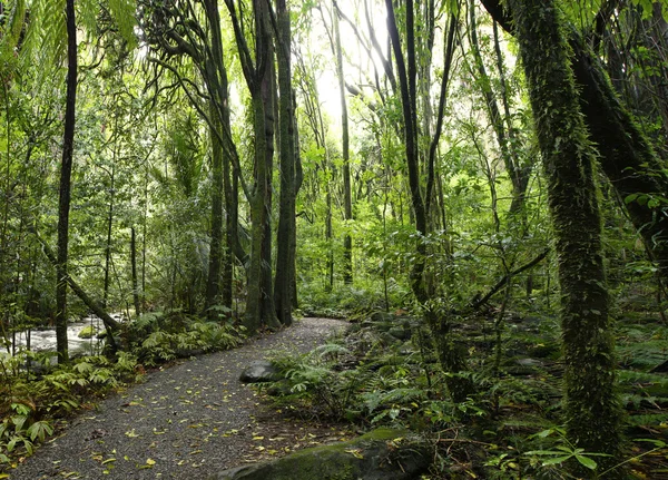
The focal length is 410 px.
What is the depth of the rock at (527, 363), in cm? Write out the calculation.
Edges: (515, 360), (543, 365)
True size ≈ 29.4 cm
Apparent size = √((543 − 515)² + (365 − 360)²) = 28 px
Depth = focal length × true size / apparent size = 410 × 29.4 / 28 = 430.5 cm
